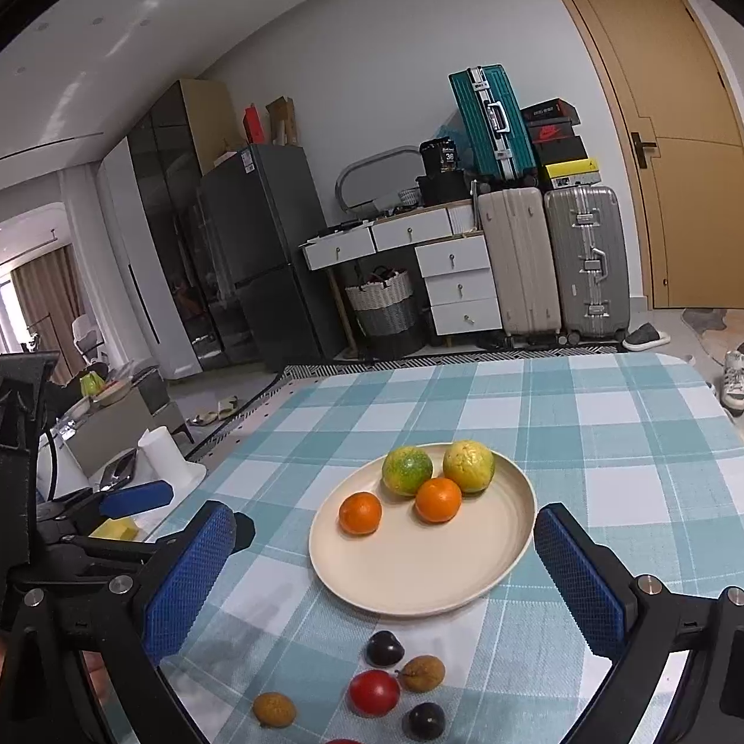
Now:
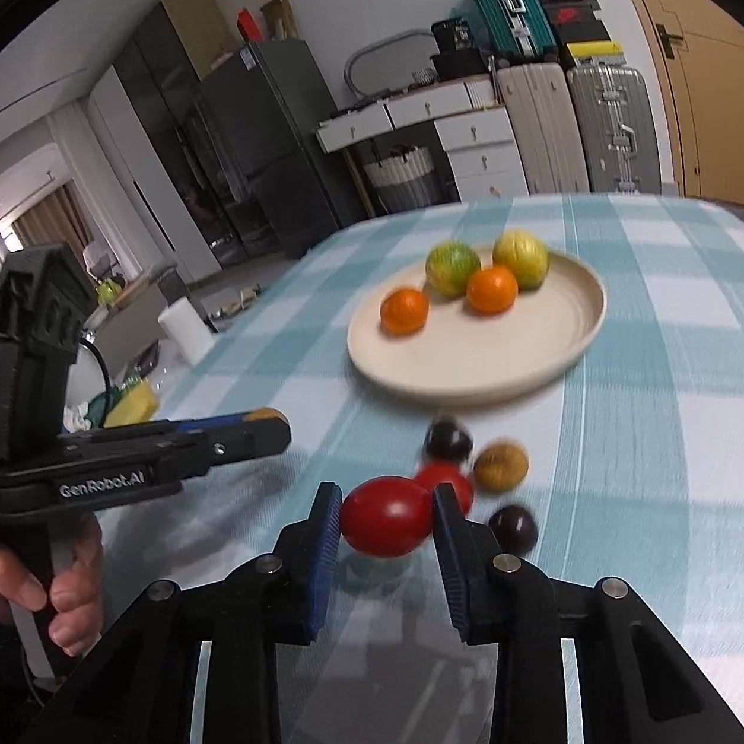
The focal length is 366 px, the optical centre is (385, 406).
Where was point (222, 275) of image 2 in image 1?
[202, 377]
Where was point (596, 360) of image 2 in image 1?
[521, 574]
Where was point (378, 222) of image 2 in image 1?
[349, 378]
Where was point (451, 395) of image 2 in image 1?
[390, 611]
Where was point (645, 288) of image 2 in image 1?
[583, 486]
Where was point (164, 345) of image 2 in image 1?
[141, 459]
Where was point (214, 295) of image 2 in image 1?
[193, 396]
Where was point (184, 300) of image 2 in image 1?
[163, 425]
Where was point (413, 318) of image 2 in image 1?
[367, 525]
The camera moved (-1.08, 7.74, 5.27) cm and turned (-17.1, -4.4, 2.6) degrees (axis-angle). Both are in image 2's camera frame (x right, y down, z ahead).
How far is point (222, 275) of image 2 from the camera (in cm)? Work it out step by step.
Same point in image 1: (202, 377)
Lens distortion: too large to triangulate
Depth ≈ 279.8 cm
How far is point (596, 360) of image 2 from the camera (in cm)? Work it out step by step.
Same point in image 1: (521, 574)
Lens distortion: too large to triangulate
Depth ≈ 21.0 cm
